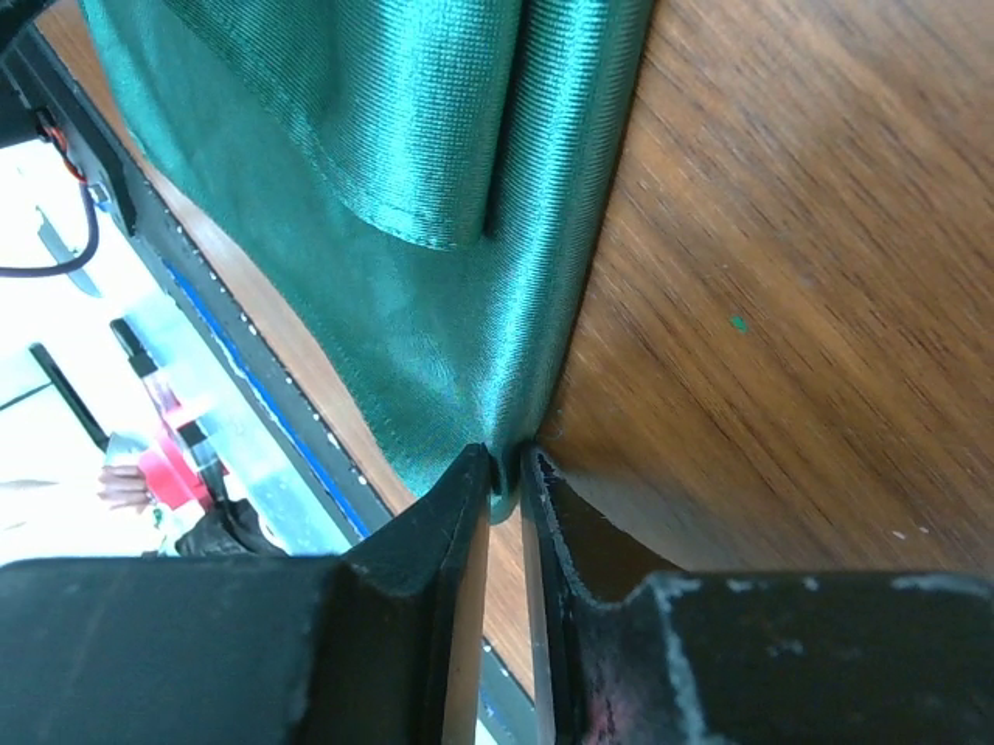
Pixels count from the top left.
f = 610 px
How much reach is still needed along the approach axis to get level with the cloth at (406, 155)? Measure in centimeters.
0.9 cm
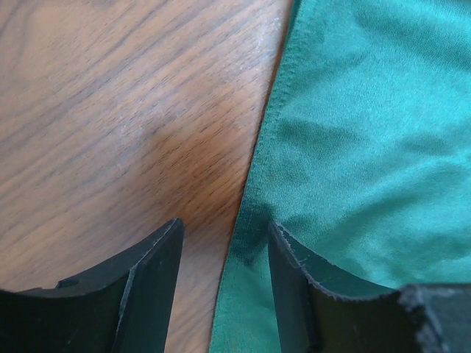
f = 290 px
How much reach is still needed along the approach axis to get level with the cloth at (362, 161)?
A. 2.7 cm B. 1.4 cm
A.
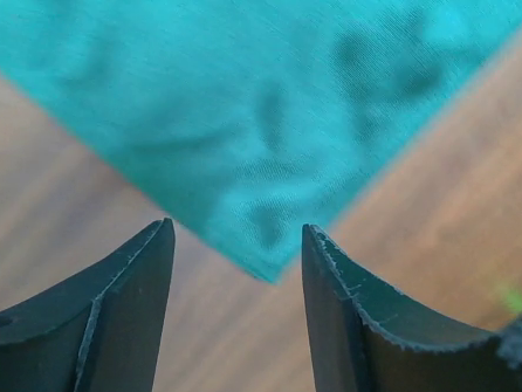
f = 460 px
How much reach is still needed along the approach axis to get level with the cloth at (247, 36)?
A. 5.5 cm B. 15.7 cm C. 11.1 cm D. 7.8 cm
D.
